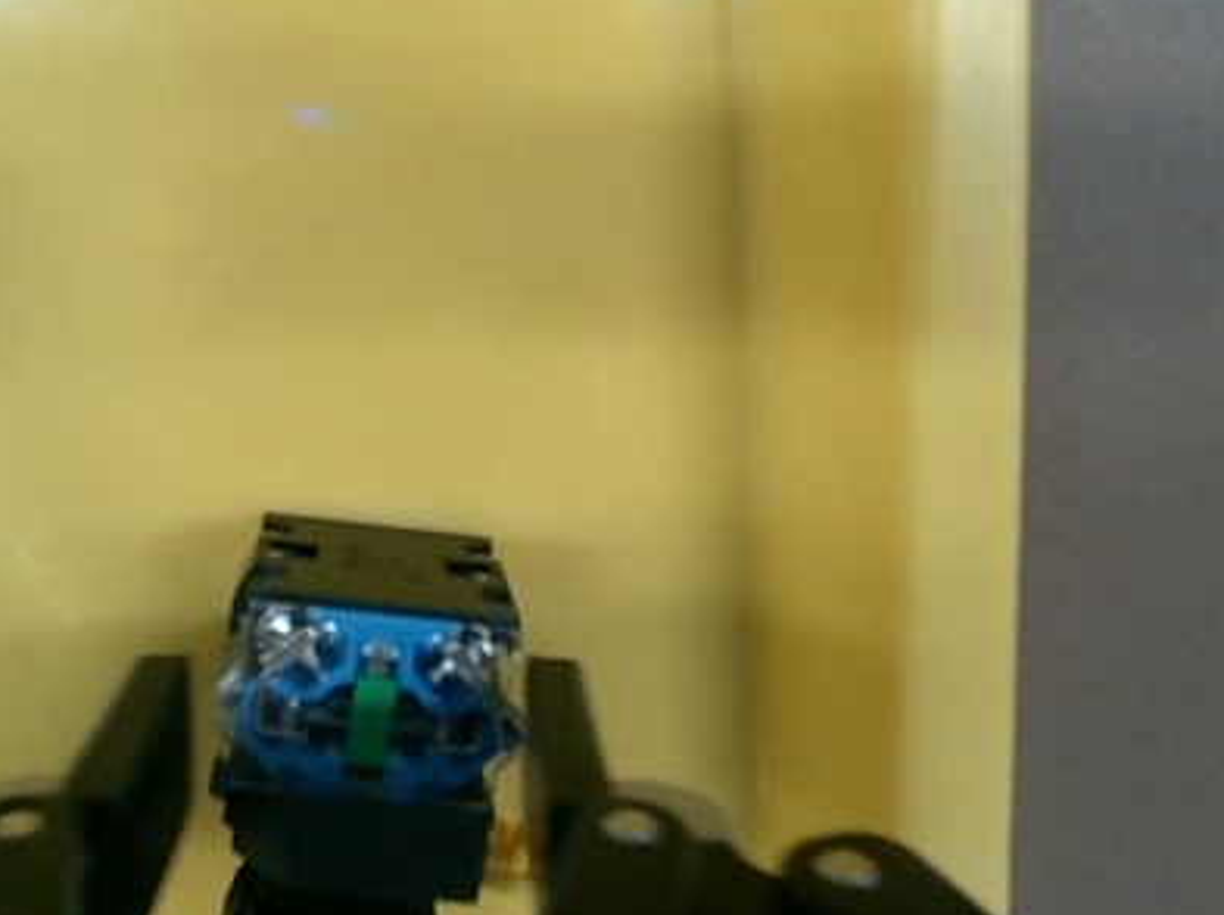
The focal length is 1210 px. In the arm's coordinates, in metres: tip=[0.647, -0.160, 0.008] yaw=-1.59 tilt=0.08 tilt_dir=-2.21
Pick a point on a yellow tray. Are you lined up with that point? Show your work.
Yellow tray: at (116, 48)
Going straight down, the gripper lands at: (361, 726)
Offset right in the picture ≈ -0.030 m
Offset up in the picture ≈ 0.091 m
Picture right, in the arm's axes = (cos(yaw), sin(yaw)) = (cos(-1.59), sin(-1.59)) = (-0.019, -1.000)
Picture up, in the arm's axes = (-sin(yaw), cos(yaw)) = (1.000, -0.019)
Move = offset right × picture right + offset up × picture up = -0.030 × (-0.019, -1.000) + 0.091 × (1.000, -0.019) = (0.092, 0.028) m
New position = tip + move = (0.647, -0.160) + (0.092, 0.028) = (0.739, -0.132) m
Distance to move = √(0.092² + 0.028²) = 0.096 m
Lined up (within 0.02 m)? 0.096 ≥ 0.02, so no
